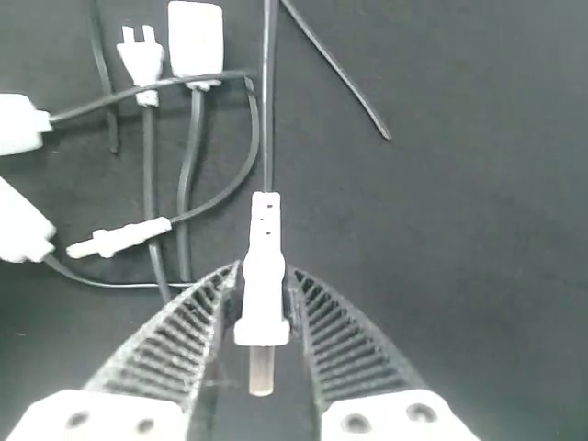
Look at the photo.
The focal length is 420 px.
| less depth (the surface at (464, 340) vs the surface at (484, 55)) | The surface at (464, 340) |
